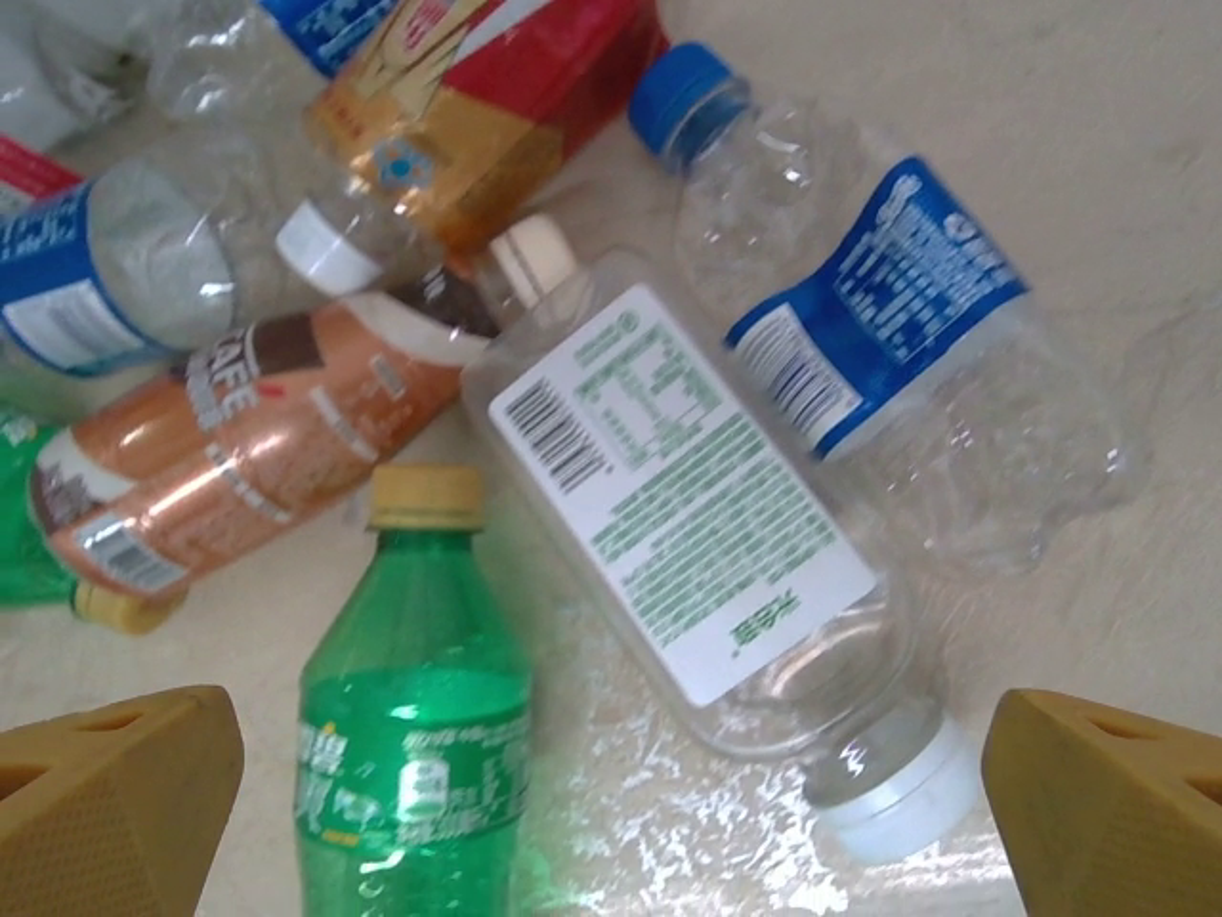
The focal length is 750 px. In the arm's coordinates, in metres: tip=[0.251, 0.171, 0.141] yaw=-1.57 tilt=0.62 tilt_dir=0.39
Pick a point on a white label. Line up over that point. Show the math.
White label: pixel (697, 526)
Going straight down, the gripper lands at: (711, 633)
Gap right in the image: about -0.003 m
Gap up in the image: about 0.025 m
Image right, in the arm's axes = (cos(yaw), sin(yaw)) = (cos(-1.57), sin(-1.57)) = (0.001, -1.000)
Image up, in the arm's axes = (-sin(yaw), cos(yaw)) = (1.000, 0.001)
Move = gap right * image right + gap up * image up = -0.003 * (0.001, -1.000) + 0.025 * (1.000, 0.001) = (0.025, 0.003) m
Target = tip + move = (0.251, 0.171) + (0.025, 0.003) = (0.276, 0.174) m
Distance to move = sqrt(0.025^2 + 0.003^2) = 0.025 m
Lined up to begin with (within 0.02 m)? 0.025 >= 0.02, so no
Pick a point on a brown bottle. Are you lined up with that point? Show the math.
Brown bottle: pixel (212, 470)
Going straight down, the gripper lands at: (711, 633)
Gap right in the image: about -0.129 m
Gap up in the image: about 0.040 m
Image right, in the arm's axes = (cos(yaw), sin(yaw)) = (cos(-1.57), sin(-1.57)) = (0.001, -1.000)
Image up, in the arm's axes = (-sin(yaw), cos(yaw)) = (1.000, 0.001)
Move = gap right * image right + gap up * image up = -0.129 * (0.001, -1.000) + 0.040 * (1.000, 0.001) = (0.040, 0.129) m
Target = tip + move = (0.251, 0.171) + (0.040, 0.129) = (0.291, 0.300) m
Distance to move = sqrt(0.040^2 + 0.129^2) = 0.135 m
Lined up (within 0.02 m)? 0.135 >= 0.02, so no
